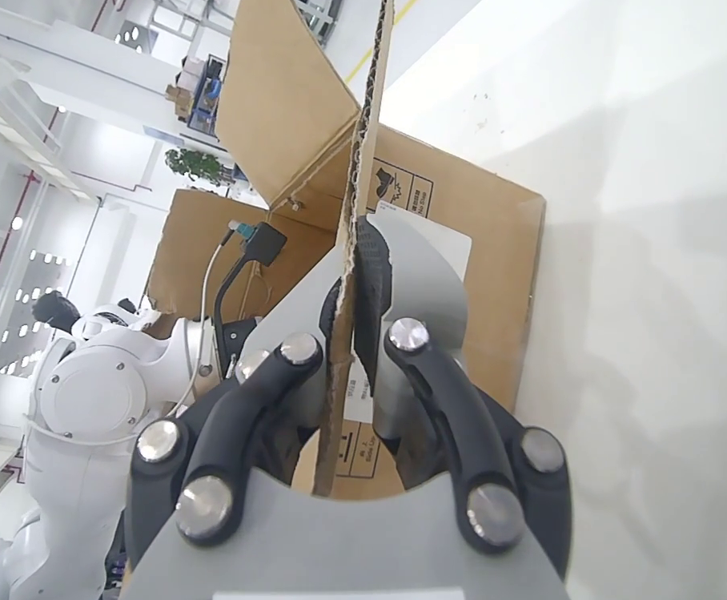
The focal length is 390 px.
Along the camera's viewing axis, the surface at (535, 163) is 11.9 inches out.
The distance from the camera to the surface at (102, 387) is 11.7 inches.
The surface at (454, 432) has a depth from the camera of 2.8 inches.
